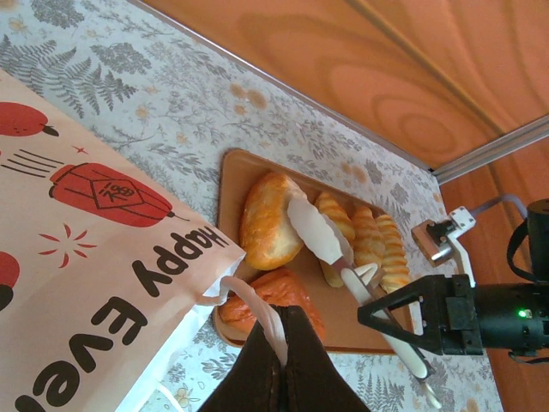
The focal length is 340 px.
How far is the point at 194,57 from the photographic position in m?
0.525

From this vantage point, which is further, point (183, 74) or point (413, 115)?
point (413, 115)

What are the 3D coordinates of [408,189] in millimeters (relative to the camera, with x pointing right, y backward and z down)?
(321, -801, -38)

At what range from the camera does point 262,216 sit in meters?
0.407

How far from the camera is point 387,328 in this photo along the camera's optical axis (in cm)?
31.0

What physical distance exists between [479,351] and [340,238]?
0.526 ft

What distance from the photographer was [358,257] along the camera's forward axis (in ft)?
1.758

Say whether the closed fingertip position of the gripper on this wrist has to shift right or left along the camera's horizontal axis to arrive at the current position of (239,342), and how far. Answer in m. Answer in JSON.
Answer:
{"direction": "left", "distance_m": 0.042}

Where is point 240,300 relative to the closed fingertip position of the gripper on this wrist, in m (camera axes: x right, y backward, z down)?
(-0.040, -0.278, 0.074)

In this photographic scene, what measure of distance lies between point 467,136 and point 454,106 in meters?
0.133

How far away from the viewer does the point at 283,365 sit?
0.064 metres

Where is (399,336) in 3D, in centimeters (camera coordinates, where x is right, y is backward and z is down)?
(11.2, -30.0, 11.9)

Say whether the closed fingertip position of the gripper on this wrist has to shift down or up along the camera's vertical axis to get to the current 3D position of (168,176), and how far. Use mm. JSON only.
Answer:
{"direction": "up", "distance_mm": 69}

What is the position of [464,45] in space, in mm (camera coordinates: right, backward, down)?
(358, -625, -301)

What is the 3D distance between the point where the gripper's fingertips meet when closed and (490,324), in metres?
0.265

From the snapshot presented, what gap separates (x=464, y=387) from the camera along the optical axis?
621 mm

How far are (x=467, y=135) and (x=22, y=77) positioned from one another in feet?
2.985

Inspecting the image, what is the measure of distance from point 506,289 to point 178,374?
31.5 cm

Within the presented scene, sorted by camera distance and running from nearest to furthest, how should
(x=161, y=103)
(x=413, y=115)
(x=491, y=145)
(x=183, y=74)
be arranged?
(x=161, y=103), (x=183, y=74), (x=413, y=115), (x=491, y=145)

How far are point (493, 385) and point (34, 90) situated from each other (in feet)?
3.041

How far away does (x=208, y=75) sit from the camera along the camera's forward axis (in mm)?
529

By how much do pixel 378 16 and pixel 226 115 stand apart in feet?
1.046

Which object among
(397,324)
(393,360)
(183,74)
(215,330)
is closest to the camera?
(397,324)

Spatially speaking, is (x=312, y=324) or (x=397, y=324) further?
(x=312, y=324)

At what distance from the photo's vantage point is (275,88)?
0.627 m

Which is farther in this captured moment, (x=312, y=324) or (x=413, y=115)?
(x=413, y=115)

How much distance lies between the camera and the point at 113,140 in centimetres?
38.7
